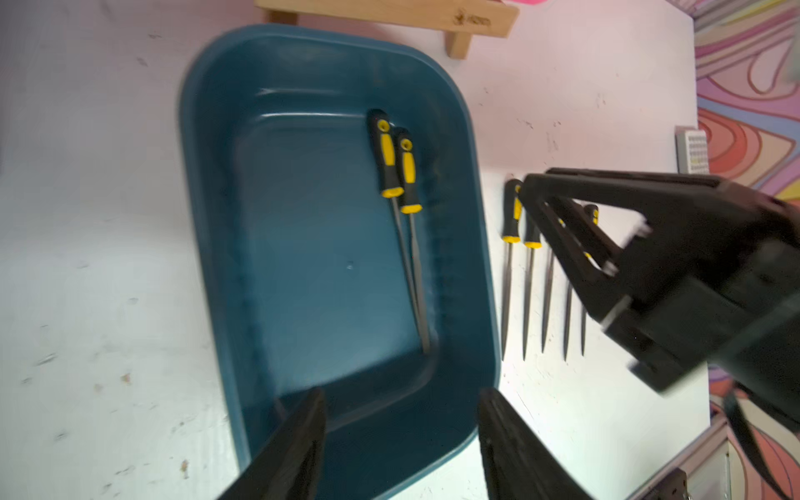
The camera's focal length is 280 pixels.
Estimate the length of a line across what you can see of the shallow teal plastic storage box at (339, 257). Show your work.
Actual size: about 16.3 cm
Edge pixels: (204, 276), (486, 238)
Size in pixels = sqrt((486 - 204)^2 + (276 - 238)^2) = 285 px
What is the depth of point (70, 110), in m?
0.150
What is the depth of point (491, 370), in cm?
19.8
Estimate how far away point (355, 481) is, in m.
0.168
